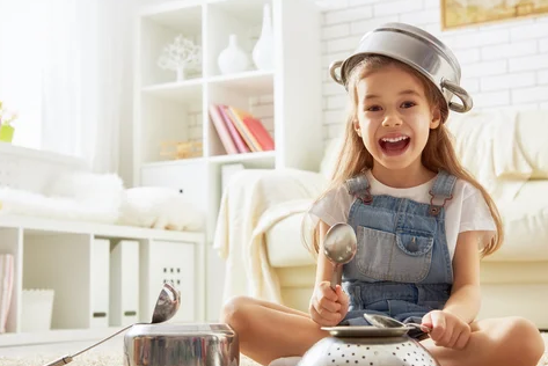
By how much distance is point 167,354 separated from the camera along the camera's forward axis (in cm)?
103

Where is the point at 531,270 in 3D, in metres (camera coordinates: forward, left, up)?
(2.49, -0.79, -0.27)

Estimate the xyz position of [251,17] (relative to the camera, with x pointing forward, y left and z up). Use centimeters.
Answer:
(401, 11, 81)

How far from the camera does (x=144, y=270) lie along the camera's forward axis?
3232 mm

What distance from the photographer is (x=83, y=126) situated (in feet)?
12.1

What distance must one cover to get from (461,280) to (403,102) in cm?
30

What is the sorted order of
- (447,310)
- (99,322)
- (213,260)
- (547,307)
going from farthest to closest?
(213,260) → (99,322) → (547,307) → (447,310)

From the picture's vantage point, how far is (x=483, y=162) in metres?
3.12

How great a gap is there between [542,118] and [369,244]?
6.68ft

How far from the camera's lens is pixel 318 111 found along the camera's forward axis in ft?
12.7

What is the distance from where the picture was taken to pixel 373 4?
3.81 m

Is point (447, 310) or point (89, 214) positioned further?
point (89, 214)

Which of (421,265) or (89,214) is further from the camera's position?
(89,214)

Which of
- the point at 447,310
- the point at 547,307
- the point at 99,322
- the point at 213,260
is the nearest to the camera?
the point at 447,310

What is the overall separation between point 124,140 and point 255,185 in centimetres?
133

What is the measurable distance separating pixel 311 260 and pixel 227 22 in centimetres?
166

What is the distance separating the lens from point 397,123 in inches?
50.2

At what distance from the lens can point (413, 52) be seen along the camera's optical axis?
1.22 metres

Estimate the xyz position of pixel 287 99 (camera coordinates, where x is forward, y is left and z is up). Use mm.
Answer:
(3603, -62, 371)

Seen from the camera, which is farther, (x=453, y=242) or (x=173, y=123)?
(x=173, y=123)

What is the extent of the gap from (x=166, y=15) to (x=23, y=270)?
4.91ft

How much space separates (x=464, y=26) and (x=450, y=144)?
228 centimetres

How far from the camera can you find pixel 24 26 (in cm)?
363
